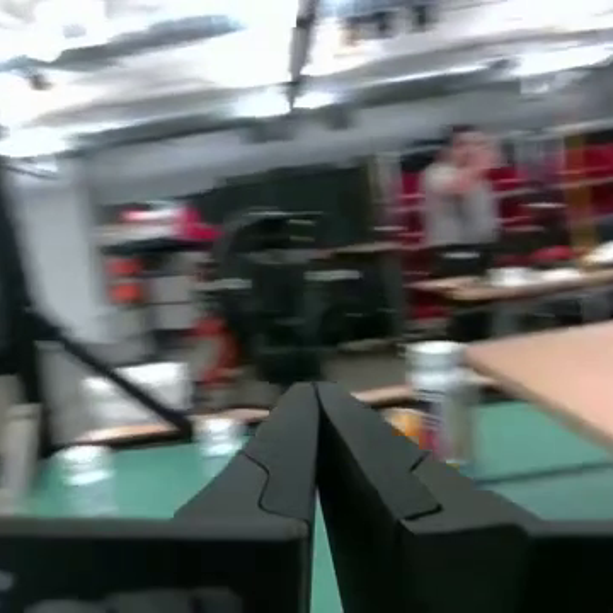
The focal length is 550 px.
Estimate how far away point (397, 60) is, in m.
4.12
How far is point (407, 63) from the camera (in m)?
4.12
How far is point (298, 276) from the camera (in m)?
0.57
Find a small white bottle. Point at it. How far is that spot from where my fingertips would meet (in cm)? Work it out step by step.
Where the fingertips would meet: pixel (311, 403), depth ≈ 10.9 cm
Small white bottle: pixel (438, 377), depth ≈ 59.7 cm
Ahead = object depth - fingertip depth = 59.7 - 10.9 = 48.8 cm
Right of the fingertips ≈ 18.5 cm
Down from the fingertips ≈ 5.5 cm
Distance = sqrt(ahead^2 + right^2 + down^2) = sqrt(48.8^2 + 18.5^2 + 5.5^2) = 52.5 cm
